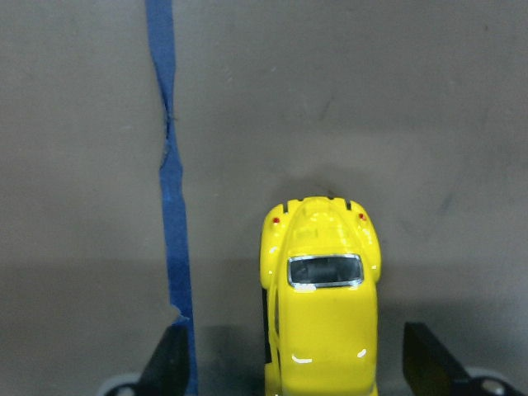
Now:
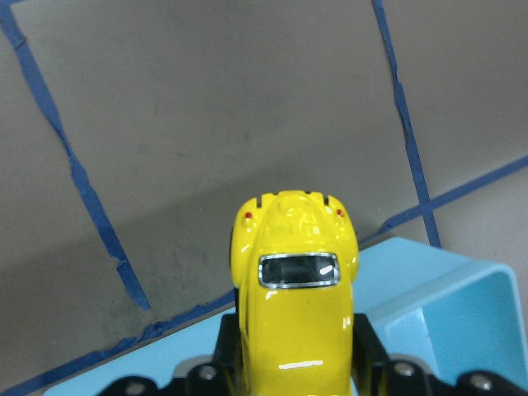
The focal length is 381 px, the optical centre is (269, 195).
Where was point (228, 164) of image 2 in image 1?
[400, 235]
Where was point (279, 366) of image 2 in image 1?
moved
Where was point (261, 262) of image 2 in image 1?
moved
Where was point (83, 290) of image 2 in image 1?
[117, 334]
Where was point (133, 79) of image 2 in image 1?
[308, 51]
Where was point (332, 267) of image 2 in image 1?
moved
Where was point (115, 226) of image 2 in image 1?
[194, 264]
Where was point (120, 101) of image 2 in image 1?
[274, 80]
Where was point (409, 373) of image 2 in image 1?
on the gripper
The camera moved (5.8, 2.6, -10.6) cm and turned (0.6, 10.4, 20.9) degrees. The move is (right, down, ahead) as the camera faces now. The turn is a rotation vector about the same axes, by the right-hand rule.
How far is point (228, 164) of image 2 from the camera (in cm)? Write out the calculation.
In image 1: (400, 235)
Lens distortion: small
Corrected for the turn = (400, 235) rotated by (-0.6, -10.4, -20.9) degrees = (334, 202)
Shift in x = 334 - 228 = 106 px
Pixels from centre = 334 - 269 = 65 px
Depth = (focal length * move right - pixels from centre * move ahead) / shift = (381 * 5.8 - 65 * (-10.6)) / 106 = (2209.8 - (-689)) / 106 = 2898.8 / 106 = 27.3 cm
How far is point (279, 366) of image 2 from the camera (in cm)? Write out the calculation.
In image 1: it moved, so can't triangulate
Depth by eye ~ 13.0 cm
